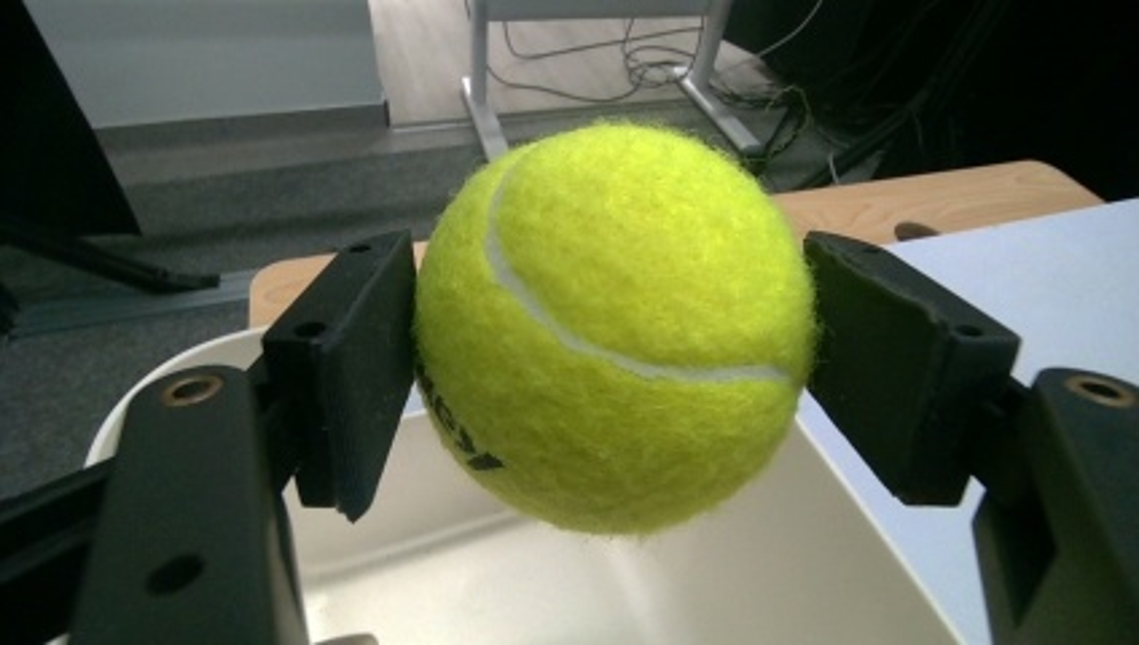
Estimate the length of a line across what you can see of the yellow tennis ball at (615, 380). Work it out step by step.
Physical span ≈ 5.3 cm
Opposite edges: (615, 124), (615, 533)
Apparent span = 533 − 124 = 409 px
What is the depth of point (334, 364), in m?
0.069
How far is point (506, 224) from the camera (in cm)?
6.8
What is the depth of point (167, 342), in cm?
110.8
